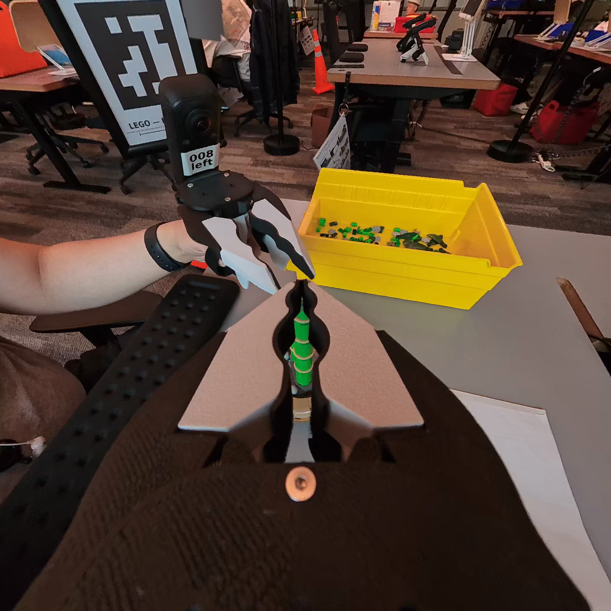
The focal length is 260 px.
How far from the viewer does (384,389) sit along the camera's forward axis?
0.07 meters

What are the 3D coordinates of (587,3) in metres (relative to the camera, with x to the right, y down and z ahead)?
(1.918, -2.056, 1.743)

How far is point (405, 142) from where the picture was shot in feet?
9.12

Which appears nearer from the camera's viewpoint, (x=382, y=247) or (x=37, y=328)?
(x=382, y=247)

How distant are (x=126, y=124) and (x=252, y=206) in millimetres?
549

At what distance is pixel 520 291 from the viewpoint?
16.07 inches

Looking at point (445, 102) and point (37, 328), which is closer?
point (37, 328)

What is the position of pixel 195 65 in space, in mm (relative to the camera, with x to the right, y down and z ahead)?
(-239, -521, 557)

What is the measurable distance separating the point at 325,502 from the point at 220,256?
0.683ft

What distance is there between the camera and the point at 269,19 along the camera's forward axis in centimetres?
205.1

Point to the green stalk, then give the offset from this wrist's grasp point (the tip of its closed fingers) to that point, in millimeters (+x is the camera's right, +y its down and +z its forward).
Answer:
[302, 357], offset (-1, 54, 49)

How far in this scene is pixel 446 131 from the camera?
3005 mm

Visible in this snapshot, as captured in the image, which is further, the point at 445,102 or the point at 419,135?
the point at 419,135

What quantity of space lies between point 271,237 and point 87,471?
27.6cm

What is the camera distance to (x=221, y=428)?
0.06 m

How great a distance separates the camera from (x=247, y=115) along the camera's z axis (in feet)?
10.02

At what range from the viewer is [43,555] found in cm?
19.8

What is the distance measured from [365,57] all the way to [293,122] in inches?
79.38
